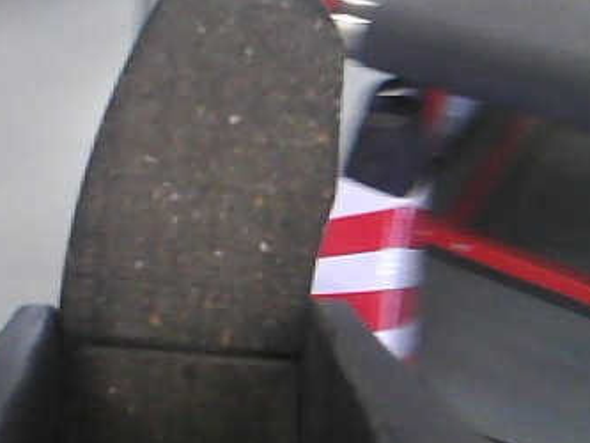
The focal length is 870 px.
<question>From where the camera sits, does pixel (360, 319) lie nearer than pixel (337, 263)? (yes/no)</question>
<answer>yes</answer>
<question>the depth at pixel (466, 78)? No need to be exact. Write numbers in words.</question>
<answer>one hundred centimetres</answer>
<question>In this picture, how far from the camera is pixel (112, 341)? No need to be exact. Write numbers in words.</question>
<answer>eleven centimetres</answer>
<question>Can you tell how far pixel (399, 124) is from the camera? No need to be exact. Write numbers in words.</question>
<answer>one hundred thirteen centimetres</answer>
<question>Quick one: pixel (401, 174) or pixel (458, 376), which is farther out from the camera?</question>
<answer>pixel (458, 376)</answer>
